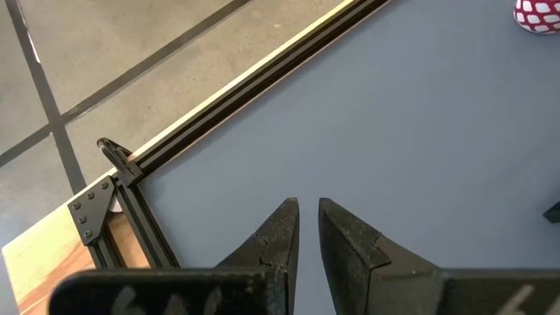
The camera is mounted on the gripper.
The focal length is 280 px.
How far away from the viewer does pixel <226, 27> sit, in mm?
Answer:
The camera is 1512 mm from pixel <226, 27>.
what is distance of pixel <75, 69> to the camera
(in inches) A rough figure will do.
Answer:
Around 64 in.
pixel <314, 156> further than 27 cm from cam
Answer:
yep
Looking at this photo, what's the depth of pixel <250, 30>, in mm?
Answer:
About 1469 mm.
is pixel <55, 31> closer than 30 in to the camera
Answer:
nope
